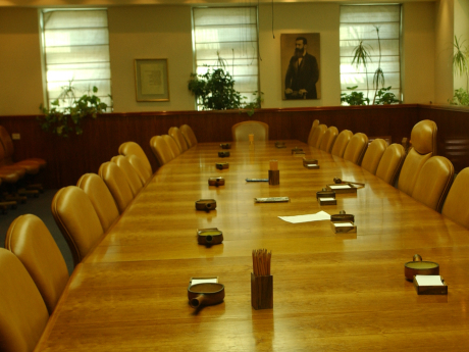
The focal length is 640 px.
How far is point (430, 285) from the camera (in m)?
1.832
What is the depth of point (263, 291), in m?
1.724
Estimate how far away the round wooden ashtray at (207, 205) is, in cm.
321.3
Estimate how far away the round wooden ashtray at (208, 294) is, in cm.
177.8
